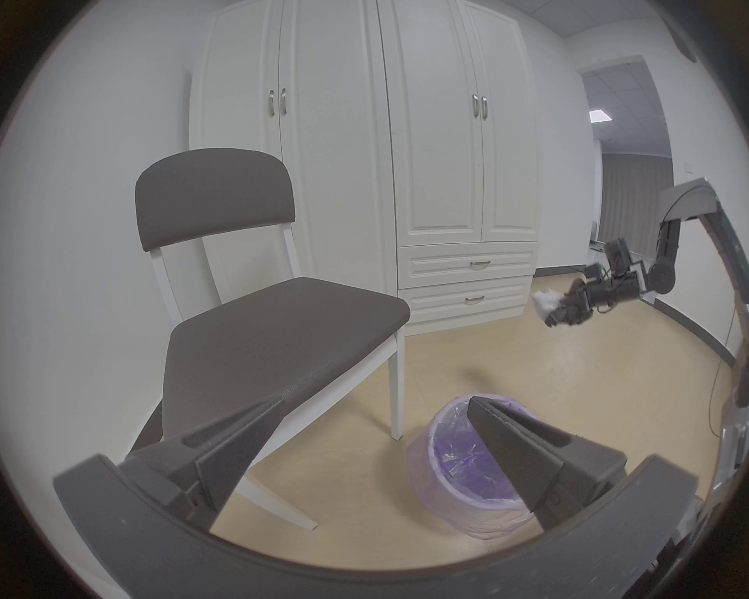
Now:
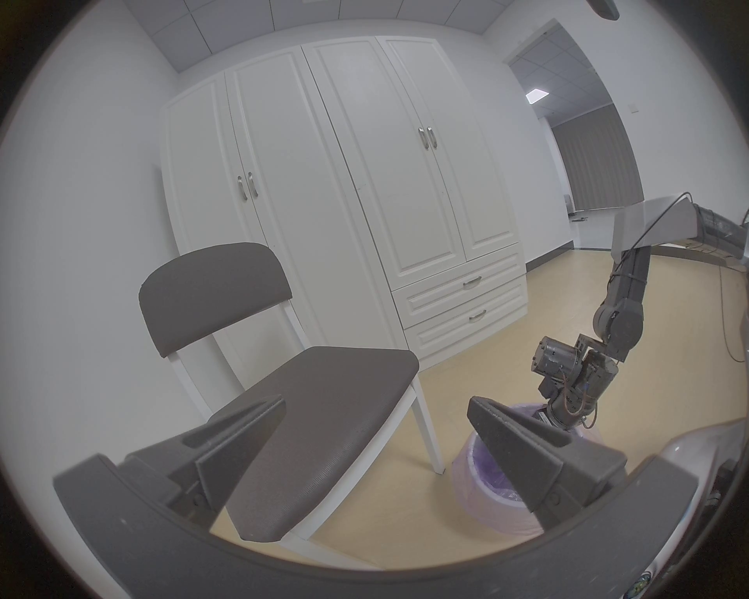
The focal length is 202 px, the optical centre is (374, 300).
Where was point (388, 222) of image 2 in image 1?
[414, 176]
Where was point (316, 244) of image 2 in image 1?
[334, 177]
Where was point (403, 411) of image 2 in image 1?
[379, 360]
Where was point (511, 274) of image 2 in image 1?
[519, 270]
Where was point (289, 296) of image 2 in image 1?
[292, 219]
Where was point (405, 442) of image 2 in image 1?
[369, 399]
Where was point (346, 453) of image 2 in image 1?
[307, 383]
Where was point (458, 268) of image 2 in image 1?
[471, 245]
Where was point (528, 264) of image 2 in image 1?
[537, 270]
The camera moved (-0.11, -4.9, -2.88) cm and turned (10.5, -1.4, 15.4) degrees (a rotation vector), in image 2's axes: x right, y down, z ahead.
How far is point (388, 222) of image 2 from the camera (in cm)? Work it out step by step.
Match in image 1: (414, 176)
Lens distortion: too large to triangulate
Depth: about 79.0 cm
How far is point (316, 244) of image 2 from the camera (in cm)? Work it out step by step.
Match in image 1: (334, 177)
Lens distortion: too large to triangulate
Depth: about 75.1 cm
